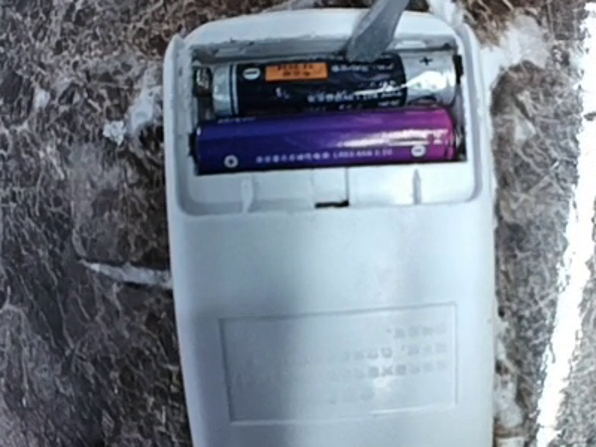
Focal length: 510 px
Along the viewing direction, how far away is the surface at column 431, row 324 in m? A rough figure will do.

0.08 meters

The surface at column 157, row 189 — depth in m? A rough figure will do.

0.11 meters

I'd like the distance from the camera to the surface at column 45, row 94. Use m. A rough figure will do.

0.11 meters

